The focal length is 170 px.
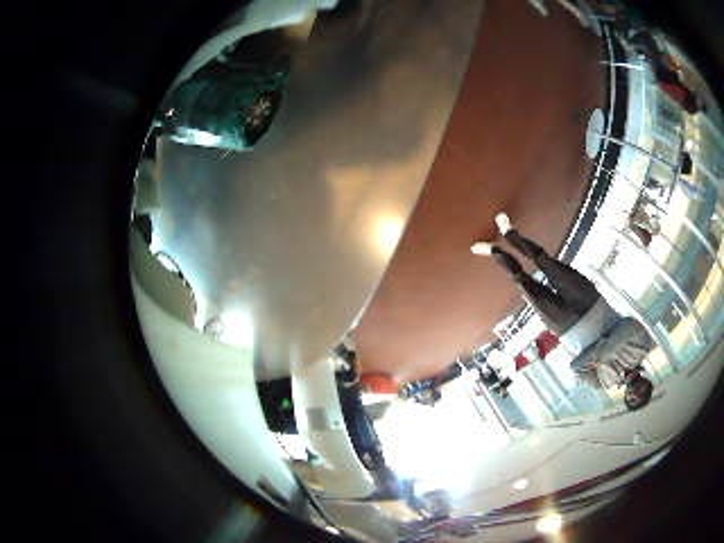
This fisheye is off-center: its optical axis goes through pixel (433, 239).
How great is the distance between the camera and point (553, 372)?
3.315 m

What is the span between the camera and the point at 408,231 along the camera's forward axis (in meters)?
1.042

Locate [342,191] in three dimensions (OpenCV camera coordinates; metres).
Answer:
(-0.040, -0.021, 0.066)

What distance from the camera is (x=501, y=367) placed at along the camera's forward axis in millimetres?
4020

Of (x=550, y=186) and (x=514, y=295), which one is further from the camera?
(x=514, y=295)

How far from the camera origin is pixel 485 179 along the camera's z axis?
1.056 metres

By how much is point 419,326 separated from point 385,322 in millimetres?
484

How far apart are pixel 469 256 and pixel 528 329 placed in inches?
113.92

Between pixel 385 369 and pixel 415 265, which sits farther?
pixel 385 369

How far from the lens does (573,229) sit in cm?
211.1

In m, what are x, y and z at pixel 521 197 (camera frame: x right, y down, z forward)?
(0.724, -0.344, 1.301)

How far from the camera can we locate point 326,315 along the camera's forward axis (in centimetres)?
10.3

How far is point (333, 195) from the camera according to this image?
65 millimetres

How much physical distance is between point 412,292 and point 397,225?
4.611 ft

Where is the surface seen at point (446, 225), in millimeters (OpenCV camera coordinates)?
(81, -95, 1137)

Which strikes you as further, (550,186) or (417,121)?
(550,186)

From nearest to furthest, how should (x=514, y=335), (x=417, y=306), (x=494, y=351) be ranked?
1. (x=417, y=306)
2. (x=514, y=335)
3. (x=494, y=351)

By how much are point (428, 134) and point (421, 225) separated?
0.993 metres

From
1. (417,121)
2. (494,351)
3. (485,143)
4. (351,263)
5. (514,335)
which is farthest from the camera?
(494,351)

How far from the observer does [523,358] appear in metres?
3.028

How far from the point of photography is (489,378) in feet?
11.664

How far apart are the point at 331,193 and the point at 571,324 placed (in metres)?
1.103

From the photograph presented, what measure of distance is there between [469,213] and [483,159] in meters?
0.376
